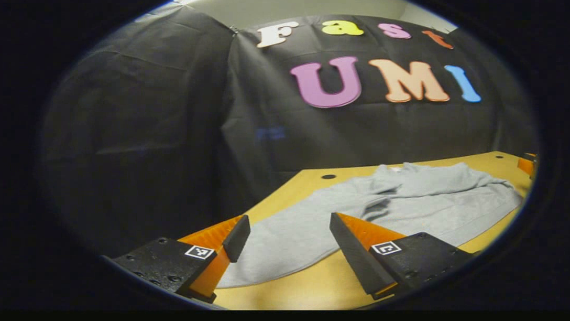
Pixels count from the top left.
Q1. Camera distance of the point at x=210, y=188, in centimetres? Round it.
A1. Roughly 73cm.

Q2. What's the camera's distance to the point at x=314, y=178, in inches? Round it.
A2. Roughly 24in.

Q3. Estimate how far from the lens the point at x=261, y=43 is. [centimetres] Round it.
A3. Roughly 66cm.

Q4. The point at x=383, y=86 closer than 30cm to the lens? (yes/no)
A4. No.

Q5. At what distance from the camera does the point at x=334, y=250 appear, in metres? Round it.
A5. Roughly 0.20m.

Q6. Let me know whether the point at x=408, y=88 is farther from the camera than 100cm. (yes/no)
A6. No.

